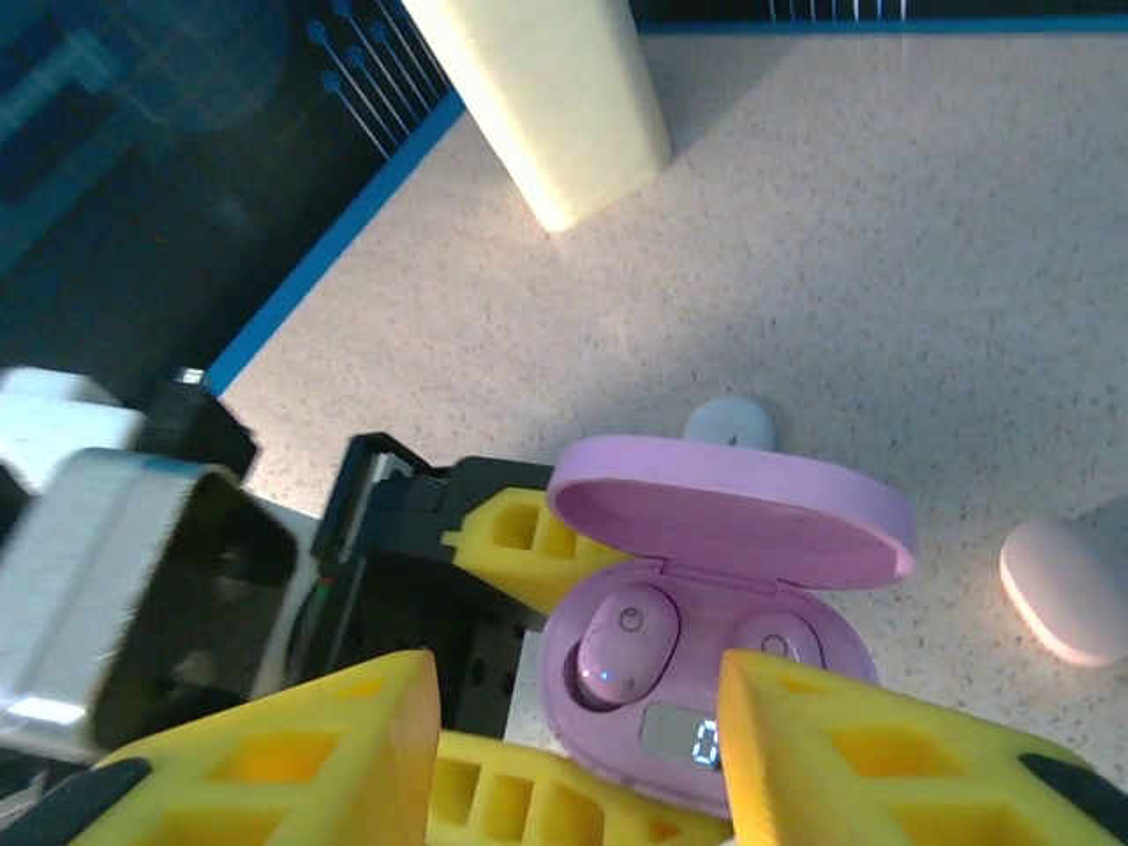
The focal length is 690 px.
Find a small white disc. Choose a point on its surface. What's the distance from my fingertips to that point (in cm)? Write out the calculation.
Where the fingertips would meet: pixel (576, 686), depth ~ 9.3 cm
Small white disc: pixel (728, 423), depth ~ 37.4 cm
Ahead = object depth - fingertip depth = 37.4 - 9.3 = 28.1 cm
Right of the fingertips ~ 8.6 cm
Down from the fingertips ~ -3.8 cm
Straight-line distance = sqrt(ahead**2 + right**2 + down**2) = sqrt(28.1**2 + 8.6**2 + (-3.8)**2) = 29.6 cm
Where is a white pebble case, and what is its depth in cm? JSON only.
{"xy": [1067, 591], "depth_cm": 26.7}
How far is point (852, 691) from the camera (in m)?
0.08
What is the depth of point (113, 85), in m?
0.54
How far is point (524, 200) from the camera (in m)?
0.59
